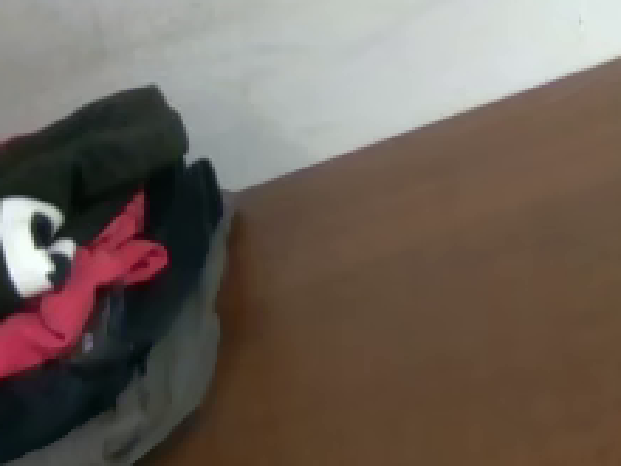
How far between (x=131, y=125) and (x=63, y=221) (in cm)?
8.7

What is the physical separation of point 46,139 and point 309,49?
17.6 cm

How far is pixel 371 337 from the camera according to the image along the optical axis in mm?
439

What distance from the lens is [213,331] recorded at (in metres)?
0.470

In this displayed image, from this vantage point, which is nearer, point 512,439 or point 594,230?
point 512,439

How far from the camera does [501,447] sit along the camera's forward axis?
343 millimetres

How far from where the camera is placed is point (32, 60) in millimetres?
607

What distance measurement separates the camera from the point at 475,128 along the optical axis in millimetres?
592

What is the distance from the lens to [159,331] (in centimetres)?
43.5

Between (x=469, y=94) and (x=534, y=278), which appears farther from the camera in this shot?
(x=469, y=94)

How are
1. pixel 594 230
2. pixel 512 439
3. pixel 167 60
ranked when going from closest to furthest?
pixel 512 439
pixel 594 230
pixel 167 60

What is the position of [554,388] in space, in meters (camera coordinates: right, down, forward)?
(0.098, 0.062, 0.359)

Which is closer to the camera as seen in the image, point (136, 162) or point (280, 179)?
point (136, 162)

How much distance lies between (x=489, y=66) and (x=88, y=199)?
0.284m

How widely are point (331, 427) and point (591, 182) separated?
0.199 meters

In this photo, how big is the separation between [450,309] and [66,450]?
0.182 metres

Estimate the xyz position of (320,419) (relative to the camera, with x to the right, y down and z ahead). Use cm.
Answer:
(0.5, 8.1, 40.1)

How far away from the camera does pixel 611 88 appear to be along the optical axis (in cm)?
56.6

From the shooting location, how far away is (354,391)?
0.410 m

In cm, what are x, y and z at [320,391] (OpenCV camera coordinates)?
(0.6, 7.2, 41.9)

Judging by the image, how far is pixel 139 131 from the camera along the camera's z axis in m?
0.501

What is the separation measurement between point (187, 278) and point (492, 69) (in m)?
0.263

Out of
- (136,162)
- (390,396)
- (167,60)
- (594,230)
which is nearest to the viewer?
(390,396)
